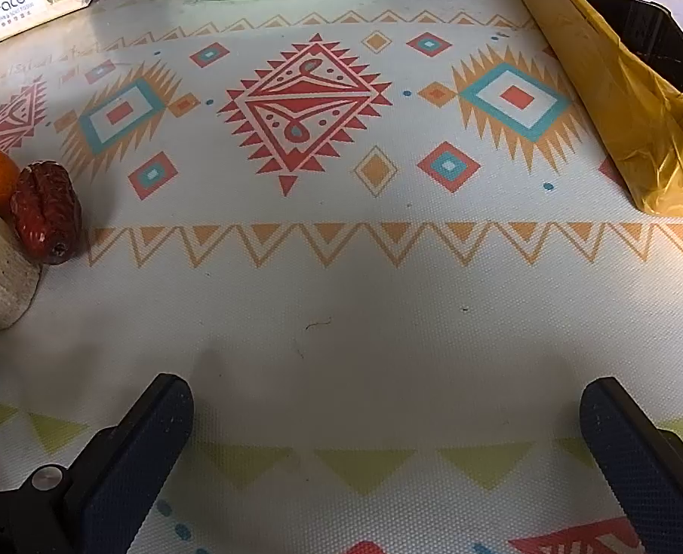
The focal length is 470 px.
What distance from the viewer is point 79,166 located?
0.571 ft

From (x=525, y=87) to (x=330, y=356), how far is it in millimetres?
146

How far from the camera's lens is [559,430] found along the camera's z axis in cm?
10.5

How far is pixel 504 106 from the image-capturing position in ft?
0.569

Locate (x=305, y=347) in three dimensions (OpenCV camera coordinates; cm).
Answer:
(-1.0, 1.9, 12.4)

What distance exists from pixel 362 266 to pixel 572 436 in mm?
76

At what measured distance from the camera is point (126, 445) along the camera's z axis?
0.261 ft

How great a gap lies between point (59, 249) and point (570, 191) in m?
0.176

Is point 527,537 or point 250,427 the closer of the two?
point 527,537

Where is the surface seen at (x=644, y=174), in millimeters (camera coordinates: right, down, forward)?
(102, -34, 130)

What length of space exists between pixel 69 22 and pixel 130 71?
0.475ft

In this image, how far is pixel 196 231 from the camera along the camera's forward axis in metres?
0.149

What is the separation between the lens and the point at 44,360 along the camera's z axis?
126 millimetres

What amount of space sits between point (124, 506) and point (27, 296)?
9.7cm

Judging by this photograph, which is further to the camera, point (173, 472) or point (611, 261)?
point (611, 261)

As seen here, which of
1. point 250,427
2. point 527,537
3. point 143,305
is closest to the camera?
point 527,537

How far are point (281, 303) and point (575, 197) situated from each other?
10.5 cm

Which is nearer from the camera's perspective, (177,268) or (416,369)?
(416,369)

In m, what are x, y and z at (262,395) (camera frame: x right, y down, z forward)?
(-0.021, 0.031, 0.118)

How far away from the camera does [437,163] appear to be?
0.158m

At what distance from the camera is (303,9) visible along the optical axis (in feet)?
0.764

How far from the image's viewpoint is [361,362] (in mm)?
121

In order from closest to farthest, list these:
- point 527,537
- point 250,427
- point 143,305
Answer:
point 527,537 < point 250,427 < point 143,305
